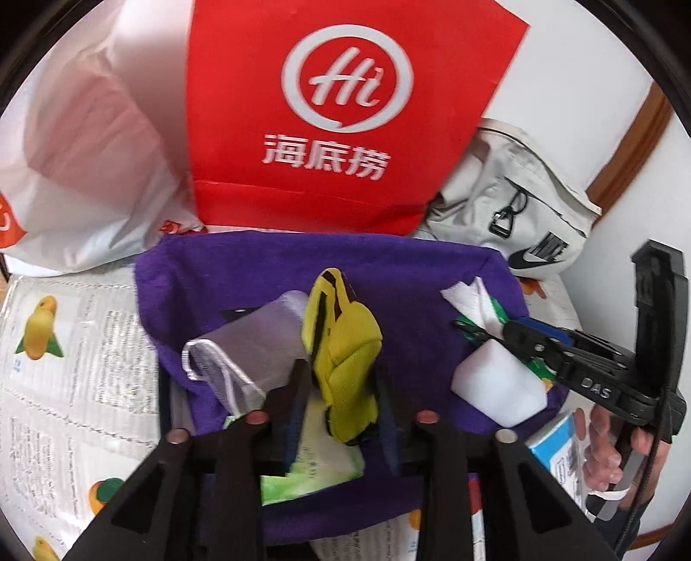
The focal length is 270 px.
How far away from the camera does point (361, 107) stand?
0.150 m

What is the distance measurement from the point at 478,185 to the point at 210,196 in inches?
10.73

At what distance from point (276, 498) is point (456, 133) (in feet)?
0.929

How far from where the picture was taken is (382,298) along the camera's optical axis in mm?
239

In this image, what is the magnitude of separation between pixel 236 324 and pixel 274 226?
0.398 feet

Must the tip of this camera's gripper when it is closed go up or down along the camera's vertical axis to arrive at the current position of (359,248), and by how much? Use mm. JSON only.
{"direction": "up", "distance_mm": 79}

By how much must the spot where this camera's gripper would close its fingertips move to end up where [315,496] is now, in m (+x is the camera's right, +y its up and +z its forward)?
(-0.015, -0.088, 0.001)

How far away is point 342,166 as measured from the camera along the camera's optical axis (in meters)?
0.194

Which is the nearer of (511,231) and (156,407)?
(156,407)

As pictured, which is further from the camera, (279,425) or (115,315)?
(115,315)

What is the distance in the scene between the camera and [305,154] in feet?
0.593

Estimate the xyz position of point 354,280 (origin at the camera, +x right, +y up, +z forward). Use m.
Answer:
(0.012, 0.017, 0.238)

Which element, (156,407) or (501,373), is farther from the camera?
(501,373)

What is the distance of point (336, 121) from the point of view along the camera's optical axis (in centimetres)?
15.9

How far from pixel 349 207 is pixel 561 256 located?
1.124ft

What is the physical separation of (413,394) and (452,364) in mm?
53

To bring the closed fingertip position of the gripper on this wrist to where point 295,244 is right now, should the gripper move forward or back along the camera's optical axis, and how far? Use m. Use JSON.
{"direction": "forward", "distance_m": 0.075}

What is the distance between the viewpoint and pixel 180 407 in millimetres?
135

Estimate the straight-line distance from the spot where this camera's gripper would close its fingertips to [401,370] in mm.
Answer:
95

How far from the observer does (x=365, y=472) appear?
0.512 ft

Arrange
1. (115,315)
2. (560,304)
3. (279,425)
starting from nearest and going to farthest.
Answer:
(279,425) → (115,315) → (560,304)

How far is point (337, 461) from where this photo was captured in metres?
0.135

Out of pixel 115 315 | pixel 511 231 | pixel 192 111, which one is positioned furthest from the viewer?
pixel 511 231

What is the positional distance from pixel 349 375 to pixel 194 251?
0.146m

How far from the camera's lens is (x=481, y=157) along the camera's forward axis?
225mm

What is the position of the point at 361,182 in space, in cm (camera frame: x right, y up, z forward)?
(1.7, 9.9, 20.9)

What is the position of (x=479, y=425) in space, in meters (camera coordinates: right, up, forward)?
(0.124, -0.112, 0.195)
